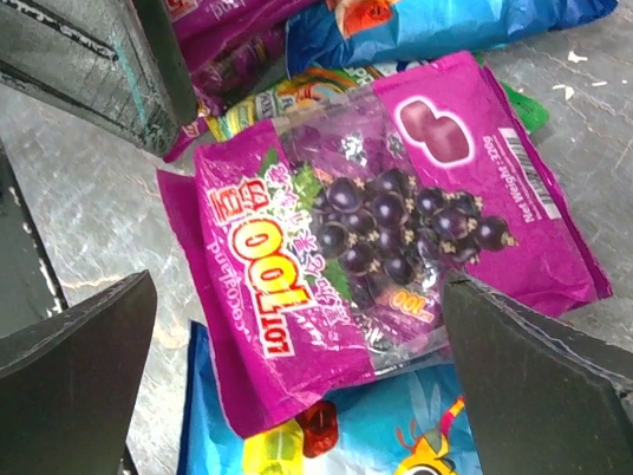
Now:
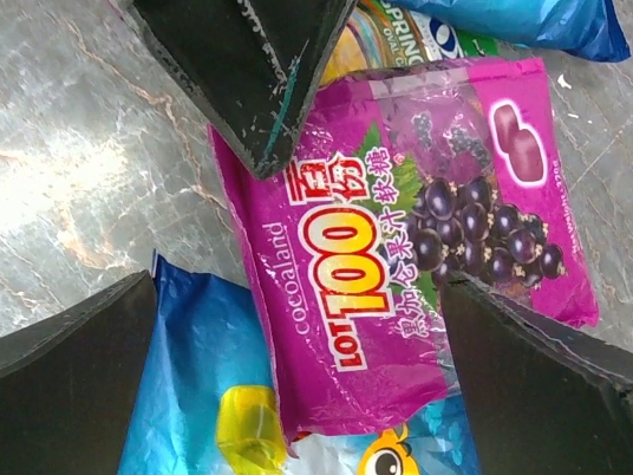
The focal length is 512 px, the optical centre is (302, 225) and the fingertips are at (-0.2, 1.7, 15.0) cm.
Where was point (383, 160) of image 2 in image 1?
[282, 174]
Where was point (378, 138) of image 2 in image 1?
[276, 158]
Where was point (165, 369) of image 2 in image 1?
[200, 408]
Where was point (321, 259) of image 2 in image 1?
[251, 265]
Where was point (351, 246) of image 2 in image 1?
[267, 249]
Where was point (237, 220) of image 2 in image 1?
[186, 245]
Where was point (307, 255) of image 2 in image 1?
[241, 265]
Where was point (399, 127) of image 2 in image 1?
[300, 145]
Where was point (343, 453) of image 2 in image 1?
[370, 471]
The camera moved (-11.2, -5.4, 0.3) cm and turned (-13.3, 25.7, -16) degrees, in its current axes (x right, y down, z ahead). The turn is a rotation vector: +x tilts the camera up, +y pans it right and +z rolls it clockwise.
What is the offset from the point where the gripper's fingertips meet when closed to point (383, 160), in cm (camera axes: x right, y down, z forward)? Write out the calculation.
In image 1: (282, 174)
Lens distortion: small
With the camera's turn undone = (282, 174) rotated by (13.3, -25.7, 16) degrees = (62, -7)
Disparity in x = 62 - 383 = -321 px
Pixels from centre = 62 - 302 = -240 px
Depth = (focal length * move right - pixels from centre * move ahead) / disparity = (512 * (-11.2) - (-240) * 0.3) / (-321) = (-5734.4 - (-72)) / (-321) = -5662.4 / (-321) = 17.6 cm
Right of the camera = (x - centre x) * depth / focal length = (383 - 302) * 17.6 / 512 = 2.8 cm
Down from the camera = (y - centre y) * depth / focal length = (160 - 225) * 17.6 / 512 = -2.2 cm
Offset = (right, down, depth) - fingertips = (2.8, -2.2, 17.6) - (-0.2, 1.7, 15.0) = (3.0, -3.9, 2.6) cm
Between the fingers? no
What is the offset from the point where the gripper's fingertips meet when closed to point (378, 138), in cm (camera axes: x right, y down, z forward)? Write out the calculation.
In image 1: (276, 158)
Lens distortion: small
With the camera's turn undone = (276, 158) rotated by (13.3, -25.7, 16) degrees = (59, -30)
Disparity in x = 59 - 378 = -319 px
Pixels from centre = 59 - 302 = -243 px
Depth = (focal length * move right - pixels from centre * move ahead) / disparity = (512 * (-11.2) - (-243) * 0.3) / (-319) = (-5734.4 - (-72.9)) / (-319) = -5661.5 / (-319) = 17.7 cm
Right of the camera = (x - centre x) * depth / focal length = (378 - 302) * 17.7 / 512 = 2.6 cm
Down from the camera = (y - centre y) * depth / focal length = (138 - 225) * 17.7 / 512 = -3.0 cm
Offset = (right, down, depth) - fingertips = (2.6, -3.0, 17.7) - (-0.2, 1.7, 15.0) = (2.8, -4.7, 2.7) cm
Between the fingers? no
